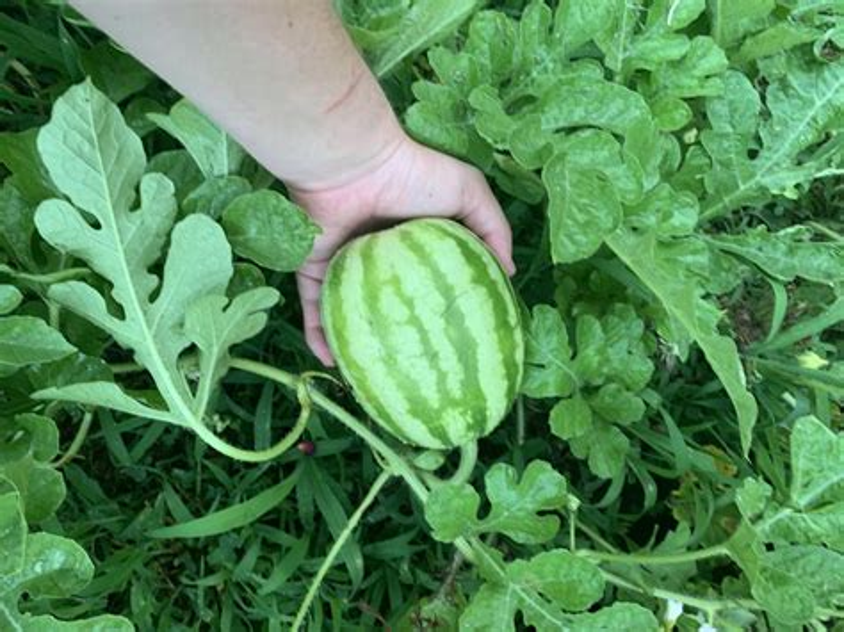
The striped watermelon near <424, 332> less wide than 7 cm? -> no
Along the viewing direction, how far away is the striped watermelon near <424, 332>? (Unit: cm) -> 81.3 cm
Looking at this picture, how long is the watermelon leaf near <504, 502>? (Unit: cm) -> 7.6 cm
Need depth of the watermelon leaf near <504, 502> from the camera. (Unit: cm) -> 83.6 cm
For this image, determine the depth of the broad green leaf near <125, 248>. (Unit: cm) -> 80.3 cm
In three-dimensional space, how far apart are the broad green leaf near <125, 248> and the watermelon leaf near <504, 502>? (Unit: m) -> 0.237 m
